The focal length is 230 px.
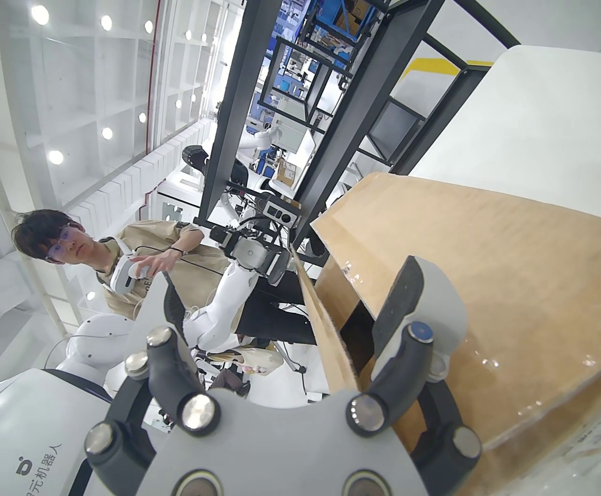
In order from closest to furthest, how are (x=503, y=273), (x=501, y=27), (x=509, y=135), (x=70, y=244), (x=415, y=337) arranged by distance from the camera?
(x=415, y=337), (x=503, y=273), (x=509, y=135), (x=501, y=27), (x=70, y=244)

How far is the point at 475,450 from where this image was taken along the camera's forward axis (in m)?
0.06

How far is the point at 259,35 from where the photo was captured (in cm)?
53.5

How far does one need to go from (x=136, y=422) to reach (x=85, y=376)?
499 mm

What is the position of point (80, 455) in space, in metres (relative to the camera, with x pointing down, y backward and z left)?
(0.295, -0.299, 0.310)

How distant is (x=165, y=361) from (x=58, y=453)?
43.8 centimetres

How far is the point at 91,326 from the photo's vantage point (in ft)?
1.43

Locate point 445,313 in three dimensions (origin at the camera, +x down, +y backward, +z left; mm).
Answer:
(21, -76, -51)

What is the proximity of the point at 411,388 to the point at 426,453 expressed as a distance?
0.02m

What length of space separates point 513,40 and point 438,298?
2.515 feet

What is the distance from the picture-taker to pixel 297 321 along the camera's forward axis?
1060mm

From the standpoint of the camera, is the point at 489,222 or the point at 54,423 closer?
the point at 489,222

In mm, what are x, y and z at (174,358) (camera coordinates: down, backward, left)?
(34, -71, 37)

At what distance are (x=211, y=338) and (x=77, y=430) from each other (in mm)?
317

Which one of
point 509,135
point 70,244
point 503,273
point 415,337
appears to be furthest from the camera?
point 70,244

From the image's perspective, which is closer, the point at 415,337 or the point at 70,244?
the point at 415,337

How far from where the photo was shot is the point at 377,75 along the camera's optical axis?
58.2 cm

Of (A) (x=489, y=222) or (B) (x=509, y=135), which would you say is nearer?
(A) (x=489, y=222)

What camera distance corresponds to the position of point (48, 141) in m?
2.80

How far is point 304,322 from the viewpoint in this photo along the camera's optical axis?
1.08m

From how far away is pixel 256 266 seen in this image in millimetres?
396

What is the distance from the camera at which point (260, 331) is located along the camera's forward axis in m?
0.98

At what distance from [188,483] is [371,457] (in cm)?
3.9
